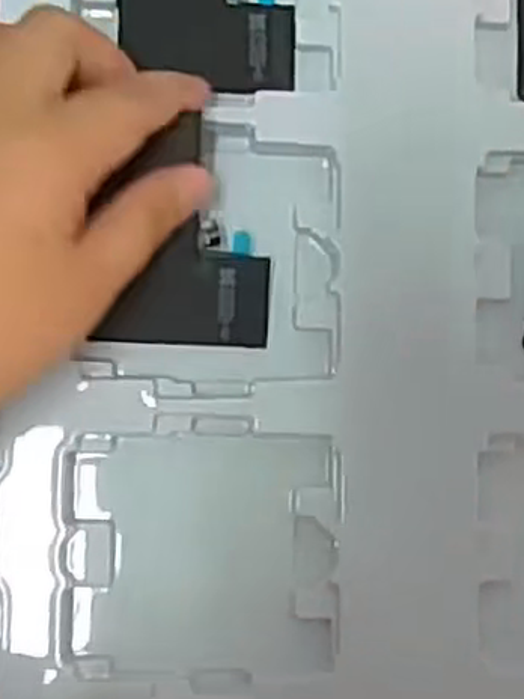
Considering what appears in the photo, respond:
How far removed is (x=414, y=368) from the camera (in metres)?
0.342

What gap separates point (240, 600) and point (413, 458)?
77 mm

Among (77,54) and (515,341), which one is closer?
(77,54)

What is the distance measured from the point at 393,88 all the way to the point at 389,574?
0.168 meters

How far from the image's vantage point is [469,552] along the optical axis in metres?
0.336

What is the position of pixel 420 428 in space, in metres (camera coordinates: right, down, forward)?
(0.055, 0.028, 0.340)

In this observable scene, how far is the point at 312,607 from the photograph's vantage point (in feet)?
1.097

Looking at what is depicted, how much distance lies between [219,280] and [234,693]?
139 mm

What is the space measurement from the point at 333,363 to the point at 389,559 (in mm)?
70

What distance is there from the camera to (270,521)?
341 mm

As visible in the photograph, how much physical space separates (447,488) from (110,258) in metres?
0.138

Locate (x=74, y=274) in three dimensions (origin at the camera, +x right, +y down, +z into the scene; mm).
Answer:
(-52, -21, 286)

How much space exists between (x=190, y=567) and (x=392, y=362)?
99 millimetres

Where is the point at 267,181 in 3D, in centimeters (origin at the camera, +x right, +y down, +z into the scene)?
(0.2, -5.8, 35.2)

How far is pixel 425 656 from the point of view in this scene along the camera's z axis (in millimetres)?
333

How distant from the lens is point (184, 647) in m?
0.336

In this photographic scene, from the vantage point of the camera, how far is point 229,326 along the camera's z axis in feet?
1.121

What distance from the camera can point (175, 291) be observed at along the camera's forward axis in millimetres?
333

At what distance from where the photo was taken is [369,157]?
0.347m
